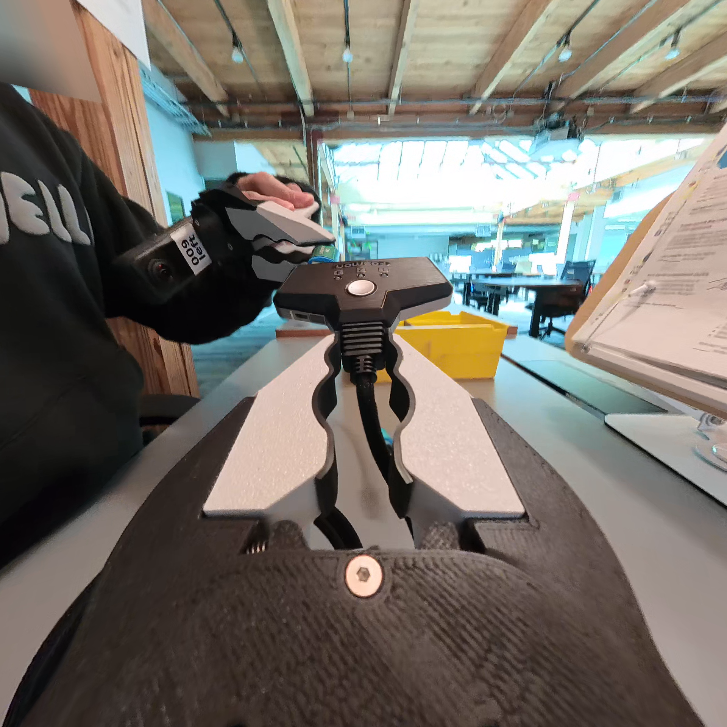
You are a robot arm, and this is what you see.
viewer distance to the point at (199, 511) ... 63 mm
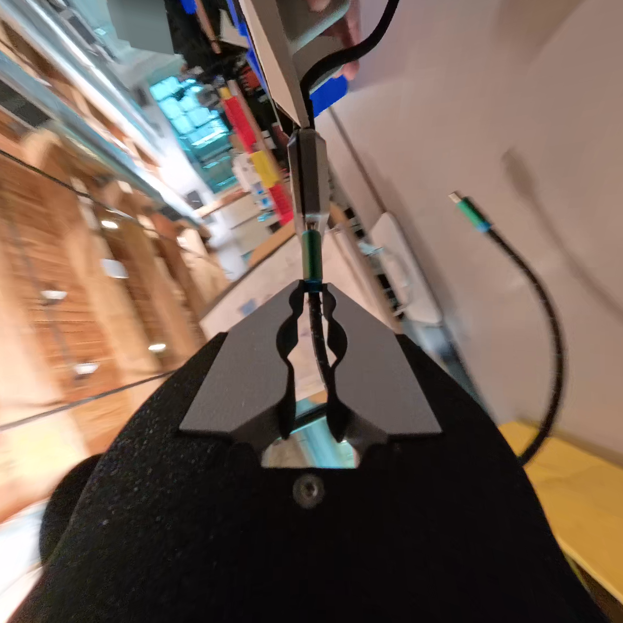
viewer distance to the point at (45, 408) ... 2044 mm
